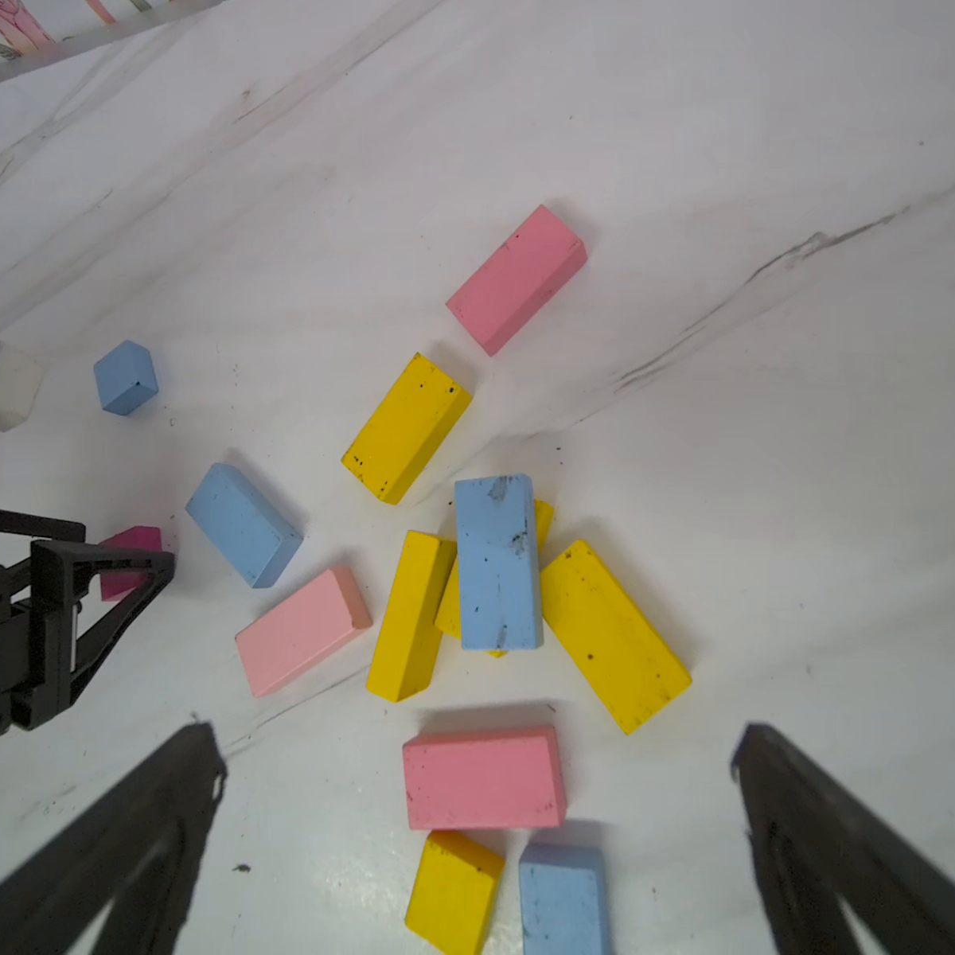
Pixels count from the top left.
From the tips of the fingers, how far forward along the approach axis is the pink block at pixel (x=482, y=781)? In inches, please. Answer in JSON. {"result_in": 2.7}
